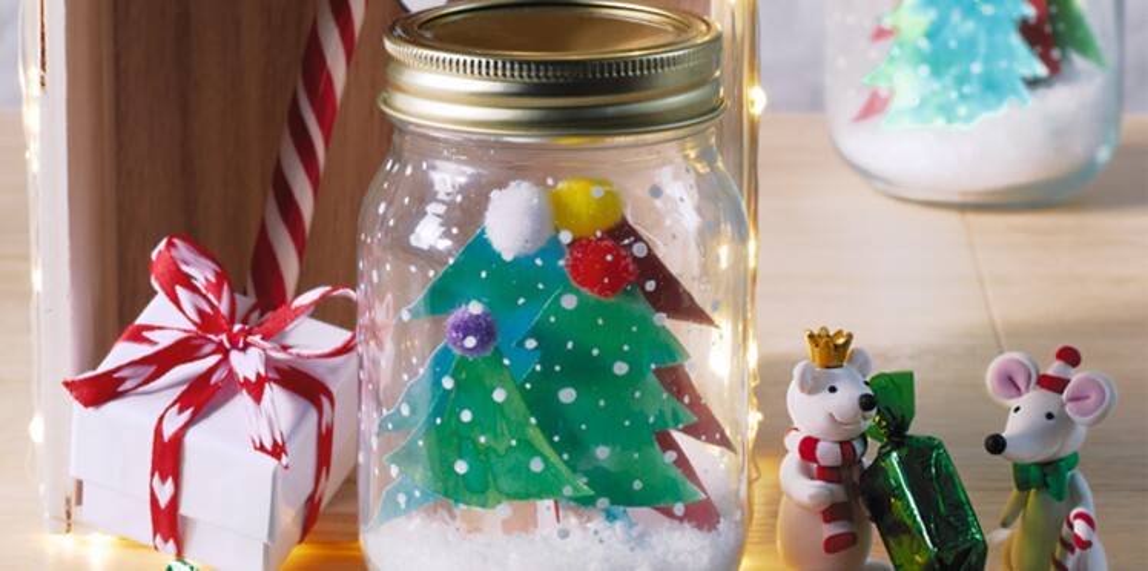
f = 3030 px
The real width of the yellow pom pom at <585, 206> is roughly 15 millimetres.
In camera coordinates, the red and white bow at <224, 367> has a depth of 697 millimetres.
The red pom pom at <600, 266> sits 643 millimetres from the camera.
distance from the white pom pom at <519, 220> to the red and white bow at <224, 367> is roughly 94 millimetres
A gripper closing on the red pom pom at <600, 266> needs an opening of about 14 millimetres.
